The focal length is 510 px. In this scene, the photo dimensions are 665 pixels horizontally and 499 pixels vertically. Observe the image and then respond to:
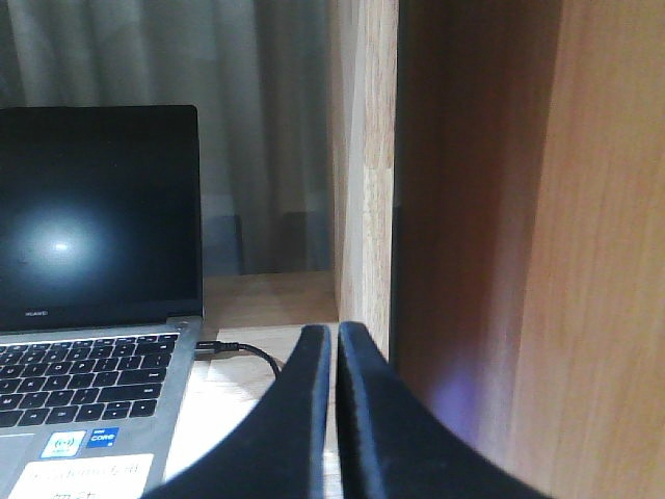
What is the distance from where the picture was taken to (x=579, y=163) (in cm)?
30.5

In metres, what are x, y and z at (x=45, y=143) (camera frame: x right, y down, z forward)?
(-0.277, -0.089, 0.495)

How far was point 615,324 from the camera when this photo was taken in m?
0.288

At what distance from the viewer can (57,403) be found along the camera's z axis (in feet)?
1.210

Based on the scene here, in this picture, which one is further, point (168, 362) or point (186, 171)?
point (186, 171)

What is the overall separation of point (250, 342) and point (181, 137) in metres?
0.212

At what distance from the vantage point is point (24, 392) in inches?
15.06

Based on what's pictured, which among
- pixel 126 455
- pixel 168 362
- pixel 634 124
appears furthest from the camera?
pixel 168 362

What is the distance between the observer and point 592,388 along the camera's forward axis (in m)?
0.312

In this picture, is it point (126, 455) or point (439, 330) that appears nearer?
point (126, 455)

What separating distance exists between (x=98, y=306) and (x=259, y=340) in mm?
155

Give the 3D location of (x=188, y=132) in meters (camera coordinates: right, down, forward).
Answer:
(-0.144, -0.103, 0.510)

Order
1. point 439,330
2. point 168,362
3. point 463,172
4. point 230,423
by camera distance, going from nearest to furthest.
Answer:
point 230,423, point 168,362, point 463,172, point 439,330

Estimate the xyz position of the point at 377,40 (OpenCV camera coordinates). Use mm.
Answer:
(23, -101, 266)

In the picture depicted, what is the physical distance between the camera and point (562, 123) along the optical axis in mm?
317

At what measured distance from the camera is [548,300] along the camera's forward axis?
0.347 meters

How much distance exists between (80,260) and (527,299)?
0.394 meters

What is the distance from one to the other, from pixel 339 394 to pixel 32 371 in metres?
0.395

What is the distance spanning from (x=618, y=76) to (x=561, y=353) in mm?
174

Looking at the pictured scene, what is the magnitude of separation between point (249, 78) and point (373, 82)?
0.395 m

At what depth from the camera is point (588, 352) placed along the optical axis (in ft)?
1.026

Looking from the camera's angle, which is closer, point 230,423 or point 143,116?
point 230,423

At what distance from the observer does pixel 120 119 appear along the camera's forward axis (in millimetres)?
503
